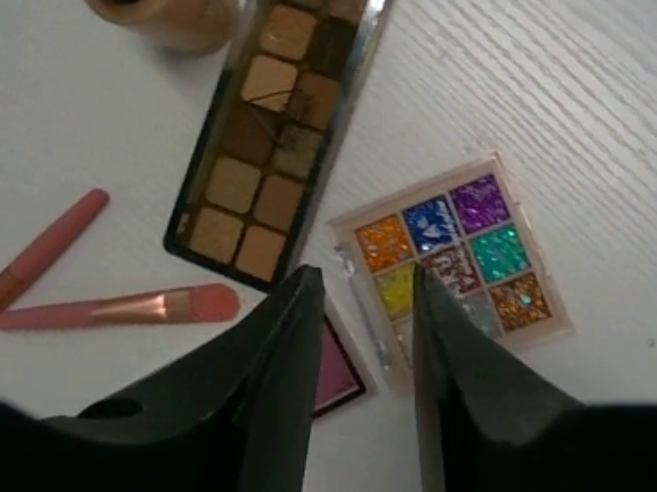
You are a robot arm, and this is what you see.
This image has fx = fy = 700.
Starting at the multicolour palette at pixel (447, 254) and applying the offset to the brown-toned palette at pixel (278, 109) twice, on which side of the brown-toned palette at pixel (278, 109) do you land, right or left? Left
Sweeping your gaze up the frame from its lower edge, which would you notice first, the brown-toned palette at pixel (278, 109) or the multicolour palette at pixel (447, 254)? The multicolour palette
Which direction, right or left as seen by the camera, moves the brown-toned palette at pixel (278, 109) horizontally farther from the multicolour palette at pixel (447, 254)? Left
